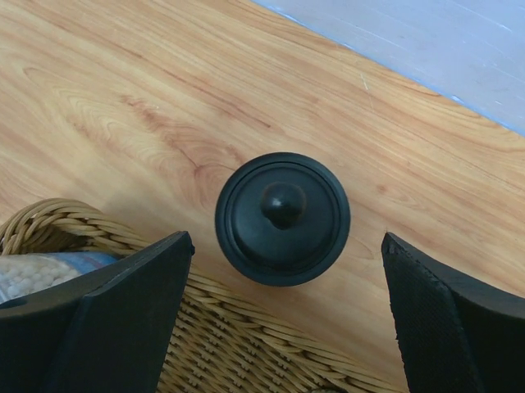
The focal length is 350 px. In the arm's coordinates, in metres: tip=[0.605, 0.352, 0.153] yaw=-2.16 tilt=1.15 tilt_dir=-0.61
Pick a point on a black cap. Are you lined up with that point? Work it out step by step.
Black cap: at (281, 208)
Spot straight below the gripper: (283, 242)
Error right in the image ≈ 0.000 m
Error up in the image ≈ 0.007 m
Image right, in the arm's axes = (cos(yaw), sin(yaw)) = (cos(-2.16), sin(-2.16)) = (-0.556, -0.831)
Image up, in the arm's axes = (-sin(yaw), cos(yaw)) = (0.831, -0.556)
Move = error right × image right + error up × image up = 0.000 × (-0.556, -0.831) + 0.007 × (0.831, -0.556) = (0.006, -0.004) m
Goal = tip + move = (0.605, 0.352) + (0.006, -0.004) = (0.611, 0.348) m
Distance to move = √(0.006² + (-0.004)²) = 0.007 m
Lined up (within 0.02 m)? 0.007 < 0.02, so yes
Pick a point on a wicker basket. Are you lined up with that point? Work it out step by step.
Wicker basket: at (238, 351)
Spot straight below the gripper: (283, 242)
Error right in the image ≈ -0.030 m
Error up in the image ≈ -0.060 m
Image right, in the arm's axes = (cos(yaw), sin(yaw)) = (cos(-2.16), sin(-2.16)) = (-0.556, -0.831)
Image up, in the arm's axes = (-sin(yaw), cos(yaw)) = (0.831, -0.556)
Move = error right × image right + error up × image up = -0.030 × (-0.556, -0.831) + (-0.060) × (0.831, -0.556) = (-0.033, 0.058) m
Goal = tip + move = (0.605, 0.352) + (-0.033, 0.058) = (0.572, 0.410) m
Distance to move = √((-0.033)² + 0.058²) = 0.067 m
Lined up (within 0.02 m)? 0.067 ≥ 0.02, so no
